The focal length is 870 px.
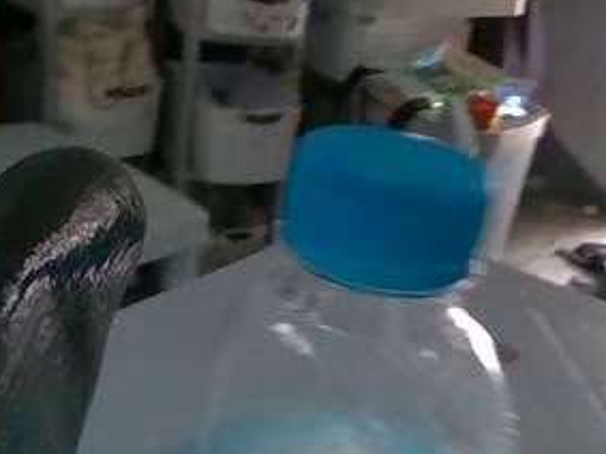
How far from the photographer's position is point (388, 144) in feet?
0.389

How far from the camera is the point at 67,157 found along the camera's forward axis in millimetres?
94

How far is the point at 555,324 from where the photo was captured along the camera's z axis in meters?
0.558

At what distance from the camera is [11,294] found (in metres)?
0.073

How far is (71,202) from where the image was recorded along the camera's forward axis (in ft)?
0.281

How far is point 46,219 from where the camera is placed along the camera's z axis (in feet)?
0.267

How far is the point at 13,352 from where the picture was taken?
71mm

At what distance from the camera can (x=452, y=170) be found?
0.377 ft

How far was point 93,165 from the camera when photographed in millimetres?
95
